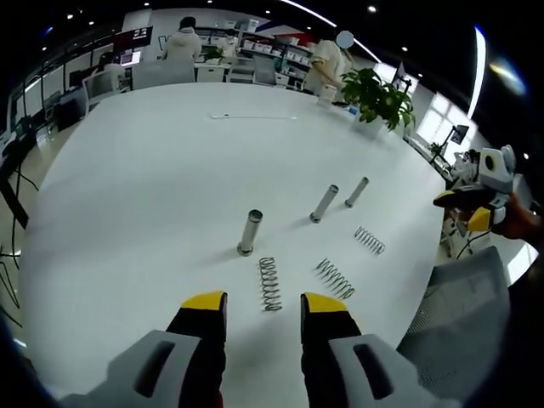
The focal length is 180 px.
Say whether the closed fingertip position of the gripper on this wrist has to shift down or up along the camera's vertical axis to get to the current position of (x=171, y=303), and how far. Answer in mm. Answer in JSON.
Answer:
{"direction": "down", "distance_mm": 23}

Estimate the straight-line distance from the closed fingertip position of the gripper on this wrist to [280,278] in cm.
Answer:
6.0

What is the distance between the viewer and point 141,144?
0.267 metres

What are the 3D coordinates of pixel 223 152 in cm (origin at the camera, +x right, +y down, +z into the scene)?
(-7.7, -10.5, 29.9)

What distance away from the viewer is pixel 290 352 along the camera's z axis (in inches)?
4.87

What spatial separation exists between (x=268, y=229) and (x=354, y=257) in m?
0.122

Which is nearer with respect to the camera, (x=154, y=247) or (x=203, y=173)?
(x=154, y=247)

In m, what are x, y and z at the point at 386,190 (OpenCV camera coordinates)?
(0.293, -0.052, 0.372)

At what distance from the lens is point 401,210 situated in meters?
0.335

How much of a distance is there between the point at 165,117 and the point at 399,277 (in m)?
0.597

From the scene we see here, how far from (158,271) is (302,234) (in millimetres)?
169

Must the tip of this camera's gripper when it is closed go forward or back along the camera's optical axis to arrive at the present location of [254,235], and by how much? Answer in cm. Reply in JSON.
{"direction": "forward", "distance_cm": 4.3}

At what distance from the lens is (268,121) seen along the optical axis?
0.460 m

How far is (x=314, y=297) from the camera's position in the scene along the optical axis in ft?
0.321

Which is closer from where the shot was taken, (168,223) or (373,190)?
(168,223)

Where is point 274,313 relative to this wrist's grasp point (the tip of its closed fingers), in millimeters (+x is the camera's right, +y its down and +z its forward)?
(3, 35, 32)

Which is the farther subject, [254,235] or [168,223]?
[168,223]

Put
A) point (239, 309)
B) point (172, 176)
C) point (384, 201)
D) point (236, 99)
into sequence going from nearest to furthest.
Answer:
1. point (239, 309)
2. point (172, 176)
3. point (384, 201)
4. point (236, 99)

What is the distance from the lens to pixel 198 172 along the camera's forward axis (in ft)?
0.816

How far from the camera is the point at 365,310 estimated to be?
16.3 cm

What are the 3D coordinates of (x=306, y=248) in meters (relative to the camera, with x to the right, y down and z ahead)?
(0.046, 0.043, 0.206)

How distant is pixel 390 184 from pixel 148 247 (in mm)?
538

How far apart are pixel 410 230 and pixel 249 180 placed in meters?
0.347

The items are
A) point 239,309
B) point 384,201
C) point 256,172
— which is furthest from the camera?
point 384,201

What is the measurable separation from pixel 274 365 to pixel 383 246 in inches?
8.90

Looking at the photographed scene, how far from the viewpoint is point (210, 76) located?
6.880 feet

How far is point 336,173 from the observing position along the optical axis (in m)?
0.348
